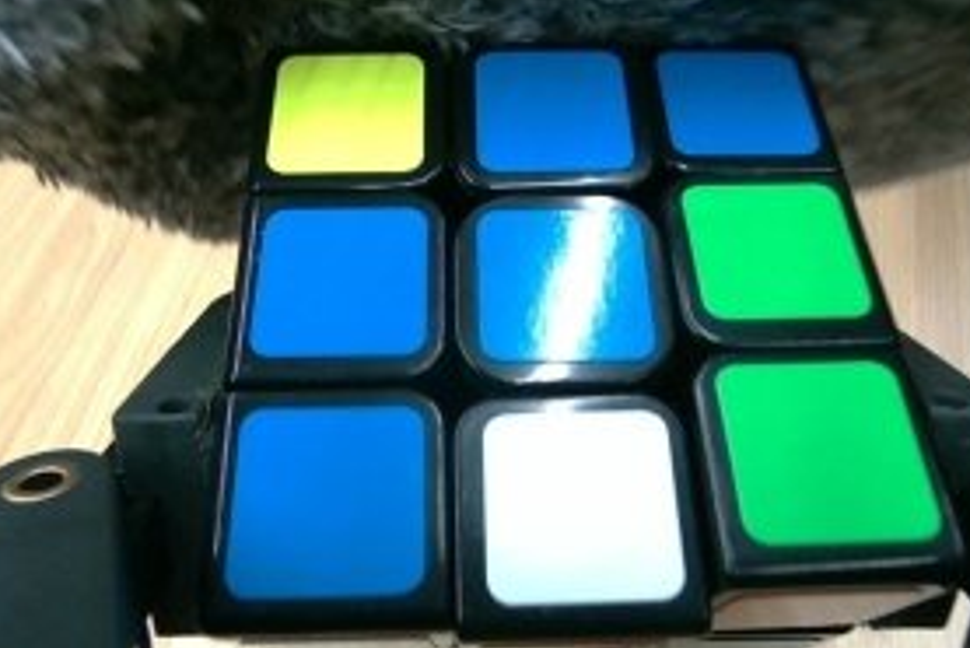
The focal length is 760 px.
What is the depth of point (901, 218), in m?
0.217
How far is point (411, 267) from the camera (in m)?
0.076
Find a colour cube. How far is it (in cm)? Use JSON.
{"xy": [576, 439], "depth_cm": 6.8}
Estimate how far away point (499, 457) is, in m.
0.068
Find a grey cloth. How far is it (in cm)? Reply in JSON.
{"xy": [50, 47], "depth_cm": 8.3}
